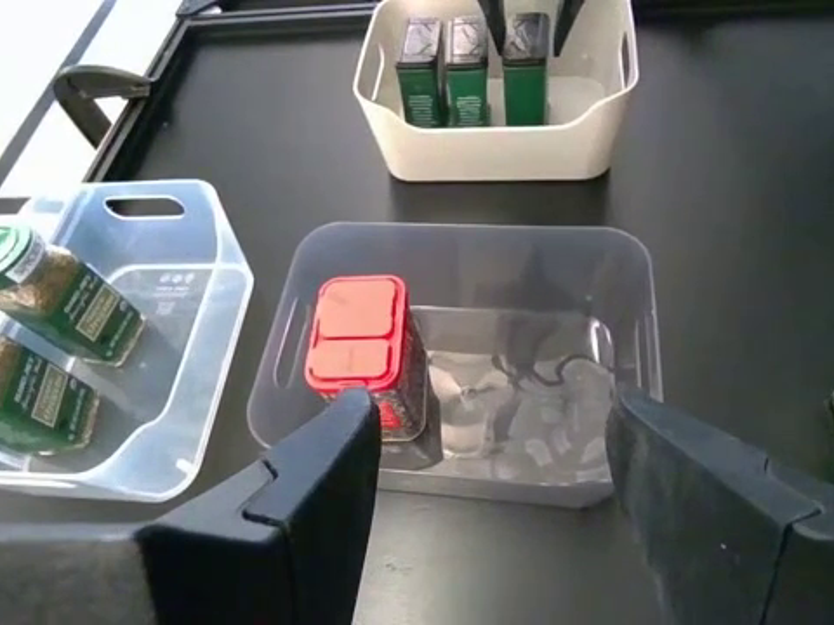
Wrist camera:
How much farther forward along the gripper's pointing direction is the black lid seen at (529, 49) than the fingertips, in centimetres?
33.7
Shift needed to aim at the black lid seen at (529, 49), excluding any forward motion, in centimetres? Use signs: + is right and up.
(5.1, 9.8)
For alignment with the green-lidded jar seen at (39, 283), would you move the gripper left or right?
left
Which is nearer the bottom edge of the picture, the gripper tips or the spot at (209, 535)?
The spot at (209, 535).
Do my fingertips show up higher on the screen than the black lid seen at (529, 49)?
No.
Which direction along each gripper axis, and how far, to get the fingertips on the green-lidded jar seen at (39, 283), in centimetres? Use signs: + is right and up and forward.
(-23.9, -3.5, 20.8)
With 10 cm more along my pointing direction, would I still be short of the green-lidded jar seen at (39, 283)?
Yes.
